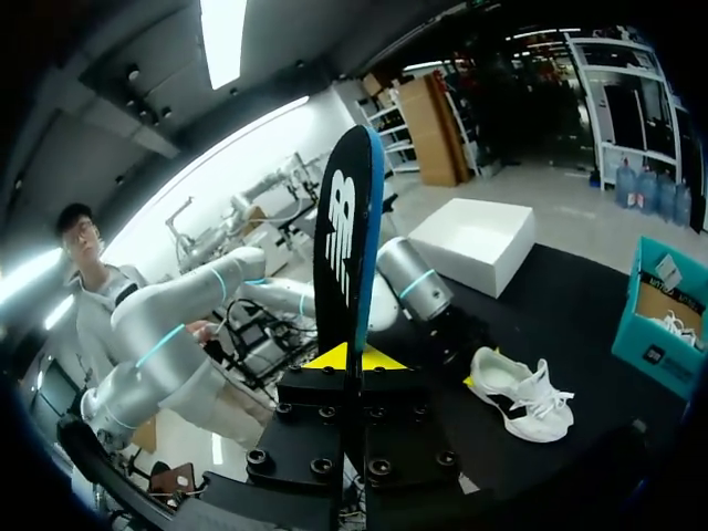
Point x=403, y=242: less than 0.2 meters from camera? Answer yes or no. no
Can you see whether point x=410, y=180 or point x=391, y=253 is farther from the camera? point x=410, y=180
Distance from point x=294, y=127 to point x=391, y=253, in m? 4.6 meters
